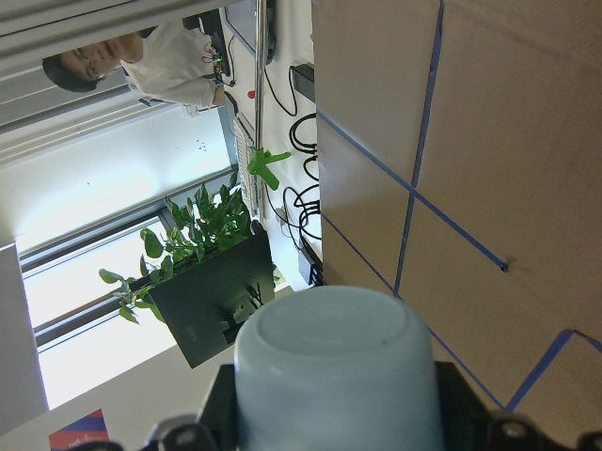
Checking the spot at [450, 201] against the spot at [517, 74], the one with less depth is the spot at [517, 74].
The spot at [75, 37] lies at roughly 44.8 centimetres from the camera.
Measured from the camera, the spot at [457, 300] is 60.0 centimetres away.
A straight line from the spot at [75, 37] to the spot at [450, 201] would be 44.8 centimetres long.
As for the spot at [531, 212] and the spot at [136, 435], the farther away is the spot at [136, 435].
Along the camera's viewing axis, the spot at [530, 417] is 57.0 centimetres out.
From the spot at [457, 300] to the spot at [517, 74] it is 32.6 centimetres.
